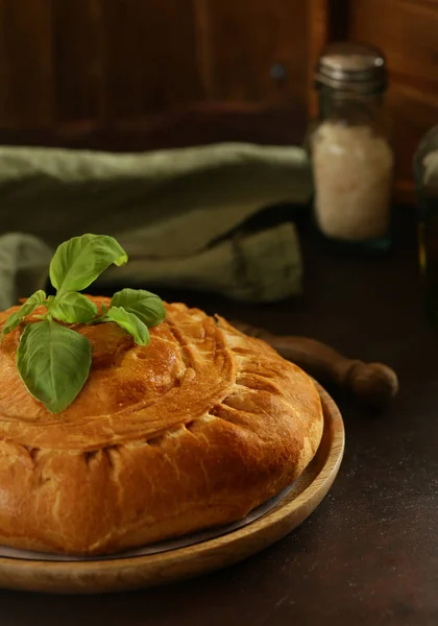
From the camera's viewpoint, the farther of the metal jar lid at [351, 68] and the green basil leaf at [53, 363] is the metal jar lid.
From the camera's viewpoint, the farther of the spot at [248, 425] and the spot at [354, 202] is the spot at [354, 202].
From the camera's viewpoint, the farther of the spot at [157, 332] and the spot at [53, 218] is the spot at [53, 218].
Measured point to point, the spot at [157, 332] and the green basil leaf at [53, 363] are 7.8 cm apart.
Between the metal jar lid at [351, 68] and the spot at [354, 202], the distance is 9.7 cm.
